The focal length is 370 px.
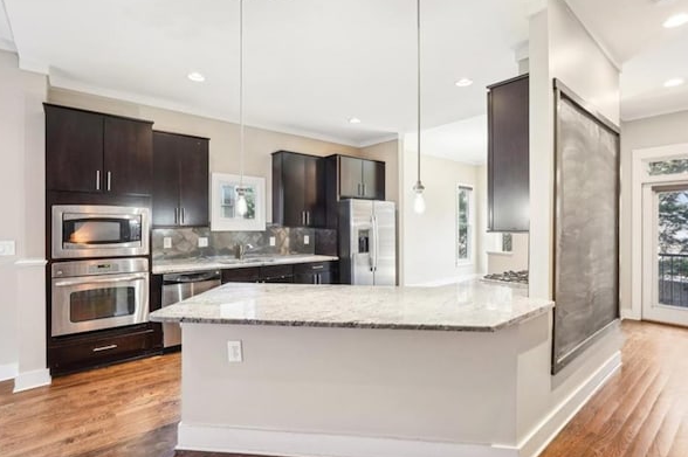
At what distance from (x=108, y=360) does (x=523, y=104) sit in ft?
13.5

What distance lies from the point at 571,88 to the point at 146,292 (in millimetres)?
4006

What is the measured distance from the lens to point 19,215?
3.16 m

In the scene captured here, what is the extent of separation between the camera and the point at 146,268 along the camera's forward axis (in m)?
3.58

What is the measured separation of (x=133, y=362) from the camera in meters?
3.54

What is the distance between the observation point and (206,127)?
14.9ft

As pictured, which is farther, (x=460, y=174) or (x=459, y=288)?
(x=460, y=174)

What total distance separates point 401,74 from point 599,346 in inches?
115

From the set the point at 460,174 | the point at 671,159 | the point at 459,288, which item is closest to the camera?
the point at 459,288

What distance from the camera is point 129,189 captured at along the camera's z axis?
11.5 feet

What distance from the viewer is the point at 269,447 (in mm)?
2086

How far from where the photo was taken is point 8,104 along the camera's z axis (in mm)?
3144

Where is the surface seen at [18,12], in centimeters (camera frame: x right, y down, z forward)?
(-222, -148, 246)

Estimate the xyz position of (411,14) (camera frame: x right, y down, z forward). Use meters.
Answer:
(0.46, -1.46, 2.48)

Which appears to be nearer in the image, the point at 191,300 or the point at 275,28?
the point at 191,300

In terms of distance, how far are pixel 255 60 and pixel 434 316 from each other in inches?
102

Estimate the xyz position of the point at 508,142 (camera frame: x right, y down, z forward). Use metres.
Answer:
(1.14, -0.60, 2.54)

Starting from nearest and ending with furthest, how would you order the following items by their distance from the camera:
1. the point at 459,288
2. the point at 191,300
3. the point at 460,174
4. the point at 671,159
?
the point at 191,300 < the point at 459,288 < the point at 671,159 < the point at 460,174

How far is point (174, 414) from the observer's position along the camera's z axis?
258 cm

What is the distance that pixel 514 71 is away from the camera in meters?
3.36

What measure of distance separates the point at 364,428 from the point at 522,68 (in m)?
2.89

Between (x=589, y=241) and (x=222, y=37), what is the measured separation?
3.19 meters

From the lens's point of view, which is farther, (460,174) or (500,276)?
(460,174)
